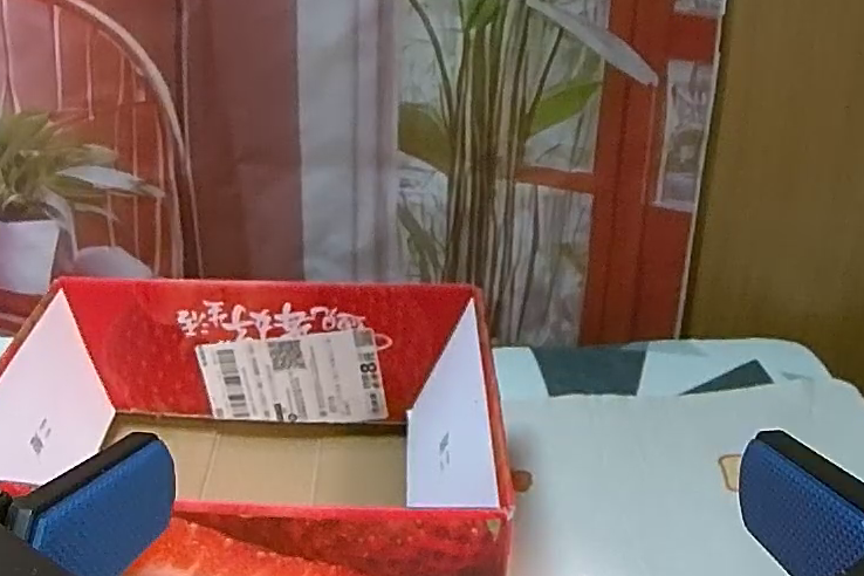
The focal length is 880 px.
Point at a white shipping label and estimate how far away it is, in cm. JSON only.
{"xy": [288, 374], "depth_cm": 61.7}
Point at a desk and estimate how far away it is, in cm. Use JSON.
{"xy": [674, 468], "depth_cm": 62.0}
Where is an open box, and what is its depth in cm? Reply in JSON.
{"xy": [218, 446], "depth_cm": 62.0}
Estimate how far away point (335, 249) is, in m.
0.87
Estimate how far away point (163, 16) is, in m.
0.76
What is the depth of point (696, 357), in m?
0.77
